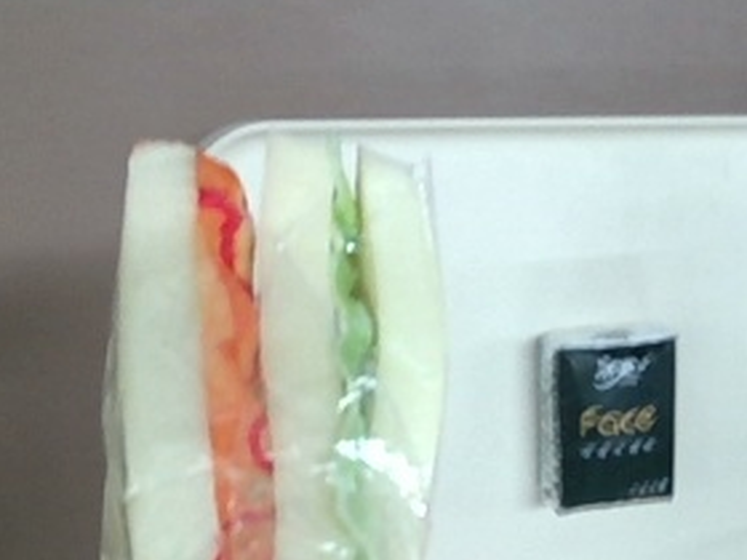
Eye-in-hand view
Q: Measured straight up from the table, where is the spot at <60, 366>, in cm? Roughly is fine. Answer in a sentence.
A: It's 0 cm up.
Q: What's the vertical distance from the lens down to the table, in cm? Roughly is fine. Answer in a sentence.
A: The camera is at 42 cm.
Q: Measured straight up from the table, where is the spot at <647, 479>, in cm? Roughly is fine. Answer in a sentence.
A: Its height is 2 cm.
